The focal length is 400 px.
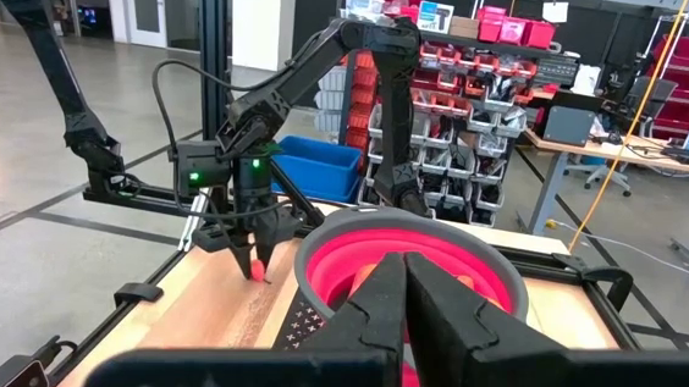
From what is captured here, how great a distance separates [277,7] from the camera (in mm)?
5005

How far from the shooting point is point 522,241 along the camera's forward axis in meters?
0.89

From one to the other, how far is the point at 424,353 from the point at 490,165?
257.7cm

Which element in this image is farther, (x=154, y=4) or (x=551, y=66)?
(x=154, y=4)

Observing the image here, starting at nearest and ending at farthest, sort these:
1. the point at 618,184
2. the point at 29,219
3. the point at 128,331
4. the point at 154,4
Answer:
the point at 128,331 < the point at 29,219 < the point at 618,184 < the point at 154,4

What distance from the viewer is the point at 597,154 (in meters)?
2.38

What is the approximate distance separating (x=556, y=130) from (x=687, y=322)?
1.37 metres

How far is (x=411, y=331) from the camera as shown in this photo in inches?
3.59

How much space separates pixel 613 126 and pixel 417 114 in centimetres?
162.4

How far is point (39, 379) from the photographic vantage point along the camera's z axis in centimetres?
42.0

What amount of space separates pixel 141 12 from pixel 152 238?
4.89m

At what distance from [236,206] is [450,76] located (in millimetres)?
2101

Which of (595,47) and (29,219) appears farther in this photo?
(595,47)

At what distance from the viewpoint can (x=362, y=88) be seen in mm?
2717

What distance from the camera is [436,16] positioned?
2401mm

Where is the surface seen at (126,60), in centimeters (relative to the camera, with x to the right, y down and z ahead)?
(-302.8, -185.3, 564.1)

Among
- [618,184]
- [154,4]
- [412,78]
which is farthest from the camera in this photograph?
[154,4]

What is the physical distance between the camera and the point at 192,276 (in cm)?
64.3

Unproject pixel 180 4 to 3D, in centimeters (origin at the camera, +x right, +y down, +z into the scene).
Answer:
(-229.5, -265.4, 566.0)

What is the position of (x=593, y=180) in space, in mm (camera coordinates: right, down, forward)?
(2848, -155, 4373)

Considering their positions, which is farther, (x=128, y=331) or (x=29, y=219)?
(x=29, y=219)

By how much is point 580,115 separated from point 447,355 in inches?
110.03

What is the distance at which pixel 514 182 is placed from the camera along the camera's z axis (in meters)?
3.93
